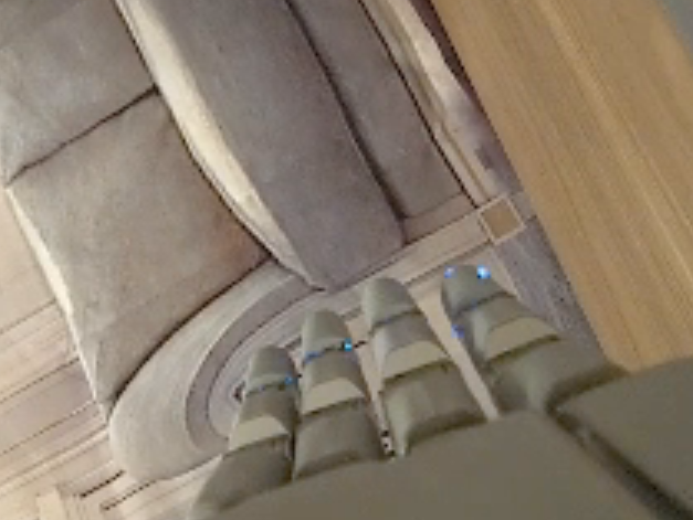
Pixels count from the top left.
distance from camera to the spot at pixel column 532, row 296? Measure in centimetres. Depth: 53.5 centimetres.
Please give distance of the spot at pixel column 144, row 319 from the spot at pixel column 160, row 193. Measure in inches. Straight line: 3.6 inches.
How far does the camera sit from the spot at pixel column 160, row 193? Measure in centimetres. Estimated at 56.6 centimetres.
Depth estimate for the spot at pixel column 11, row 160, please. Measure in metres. Roughly 0.568 metres.
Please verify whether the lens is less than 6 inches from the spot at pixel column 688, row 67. no
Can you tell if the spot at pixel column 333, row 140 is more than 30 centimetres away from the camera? yes
